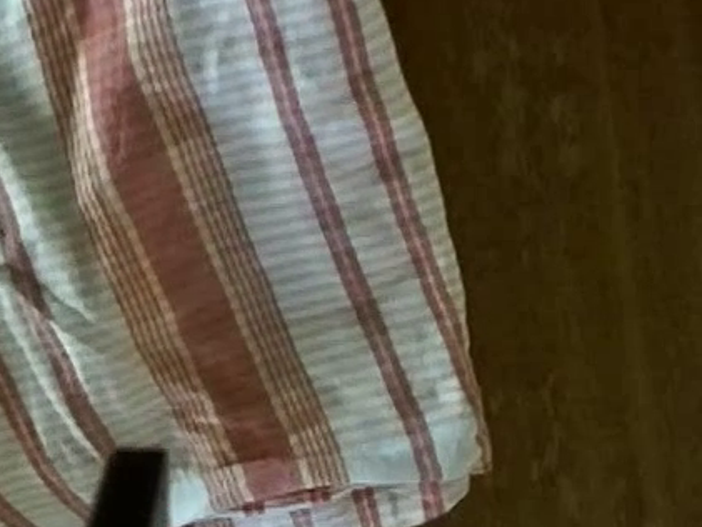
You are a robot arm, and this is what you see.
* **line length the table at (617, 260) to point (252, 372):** 157 millimeters.
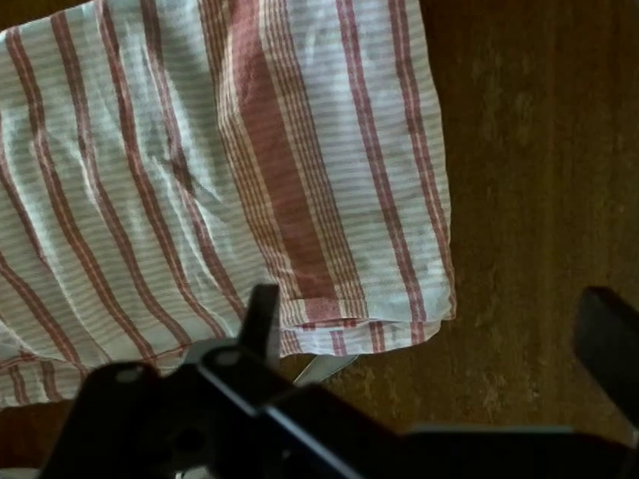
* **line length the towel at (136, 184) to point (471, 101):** 220 millimeters.
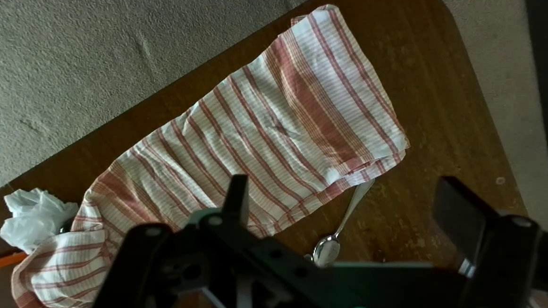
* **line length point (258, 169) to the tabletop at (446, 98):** 319 millimeters.
